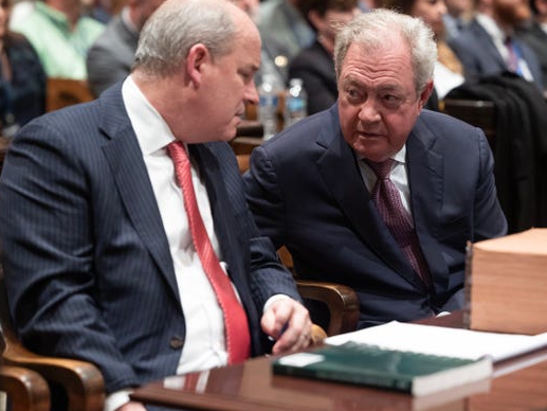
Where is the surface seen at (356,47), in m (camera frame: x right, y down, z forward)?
(0.18, -0.35, 2.98)

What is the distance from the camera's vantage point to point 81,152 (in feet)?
8.09

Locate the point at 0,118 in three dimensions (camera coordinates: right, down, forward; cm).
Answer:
(-147, -47, 714)

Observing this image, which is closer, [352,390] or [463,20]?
[352,390]

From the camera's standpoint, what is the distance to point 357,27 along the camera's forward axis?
301 cm

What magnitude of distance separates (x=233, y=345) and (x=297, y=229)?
58 centimetres

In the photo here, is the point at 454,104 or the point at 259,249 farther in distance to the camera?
the point at 454,104

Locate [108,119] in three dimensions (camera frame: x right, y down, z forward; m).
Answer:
(-0.31, -0.16, 2.54)

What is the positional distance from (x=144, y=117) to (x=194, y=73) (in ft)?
0.43

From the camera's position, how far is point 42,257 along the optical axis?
2.38 meters

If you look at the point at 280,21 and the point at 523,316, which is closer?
the point at 523,316

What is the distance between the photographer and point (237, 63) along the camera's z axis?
257 centimetres

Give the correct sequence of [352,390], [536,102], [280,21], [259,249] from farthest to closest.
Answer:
[280,21] → [536,102] → [259,249] → [352,390]

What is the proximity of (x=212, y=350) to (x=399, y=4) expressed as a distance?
470 centimetres

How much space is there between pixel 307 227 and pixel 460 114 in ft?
8.61

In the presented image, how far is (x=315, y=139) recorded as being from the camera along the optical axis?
3089 mm

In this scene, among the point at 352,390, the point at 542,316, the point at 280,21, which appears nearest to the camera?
the point at 352,390

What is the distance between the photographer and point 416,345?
223cm

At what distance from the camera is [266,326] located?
2.54m

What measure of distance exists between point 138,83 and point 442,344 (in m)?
0.80

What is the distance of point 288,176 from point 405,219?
29 cm

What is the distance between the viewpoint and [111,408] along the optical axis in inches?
92.4

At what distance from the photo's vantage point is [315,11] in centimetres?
645
